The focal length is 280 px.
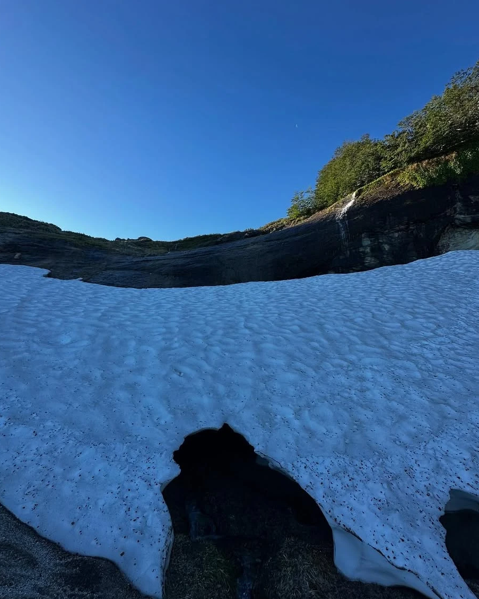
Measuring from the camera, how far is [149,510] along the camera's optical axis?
2.88 metres

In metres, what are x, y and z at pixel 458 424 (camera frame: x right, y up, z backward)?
(3.05, -1.74, -3.86)

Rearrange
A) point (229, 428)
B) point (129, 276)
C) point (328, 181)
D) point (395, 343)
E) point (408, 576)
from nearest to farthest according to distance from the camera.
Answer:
point (408, 576) → point (229, 428) → point (395, 343) → point (129, 276) → point (328, 181)

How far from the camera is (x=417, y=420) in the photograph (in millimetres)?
3903

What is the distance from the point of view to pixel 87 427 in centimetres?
365

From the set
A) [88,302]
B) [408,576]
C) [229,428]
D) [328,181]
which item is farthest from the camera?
[328,181]

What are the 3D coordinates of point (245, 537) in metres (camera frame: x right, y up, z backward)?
(0.07, -2.74, -3.31)

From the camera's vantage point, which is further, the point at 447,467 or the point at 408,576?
the point at 447,467

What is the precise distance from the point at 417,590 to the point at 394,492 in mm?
783

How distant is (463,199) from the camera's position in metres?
13.9

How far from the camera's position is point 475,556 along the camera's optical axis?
2.87 metres

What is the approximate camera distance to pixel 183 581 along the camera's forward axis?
8.92ft

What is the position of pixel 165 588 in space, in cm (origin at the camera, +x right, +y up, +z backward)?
(-65, -258, -261)

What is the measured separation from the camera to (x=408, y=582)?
249cm

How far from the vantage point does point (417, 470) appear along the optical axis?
3.32 metres

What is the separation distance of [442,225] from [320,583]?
16245mm

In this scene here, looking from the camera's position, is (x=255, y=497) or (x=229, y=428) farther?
(x=229, y=428)

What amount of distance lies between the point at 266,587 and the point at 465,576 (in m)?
1.94

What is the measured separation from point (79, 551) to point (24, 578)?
1.27 ft

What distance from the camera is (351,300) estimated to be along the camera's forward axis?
7867 mm

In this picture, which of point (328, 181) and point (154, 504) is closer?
point (154, 504)

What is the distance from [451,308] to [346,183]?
51.6 feet

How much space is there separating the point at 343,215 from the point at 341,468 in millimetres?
15223
